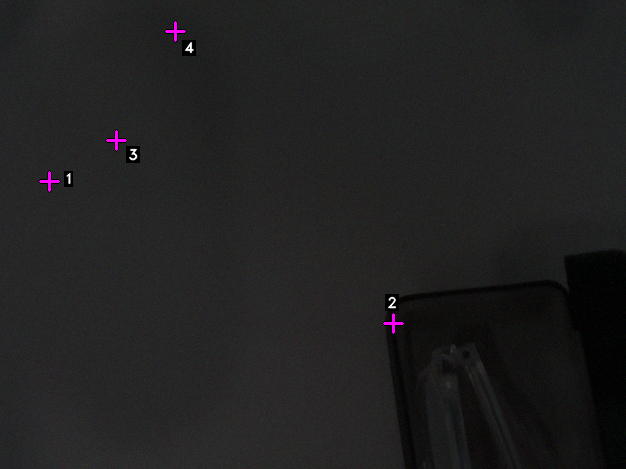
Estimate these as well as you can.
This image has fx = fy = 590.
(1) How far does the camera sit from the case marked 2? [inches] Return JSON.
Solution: {"estimate_in": 9}
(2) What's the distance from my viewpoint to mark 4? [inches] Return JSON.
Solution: {"estimate_in": 10}
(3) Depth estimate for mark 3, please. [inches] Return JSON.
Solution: {"estimate_in": 10}
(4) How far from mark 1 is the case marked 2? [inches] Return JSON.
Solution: {"estimate_in": 6}
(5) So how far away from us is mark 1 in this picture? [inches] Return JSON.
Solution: {"estimate_in": 10}
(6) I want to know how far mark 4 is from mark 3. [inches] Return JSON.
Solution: {"estimate_in": 2}
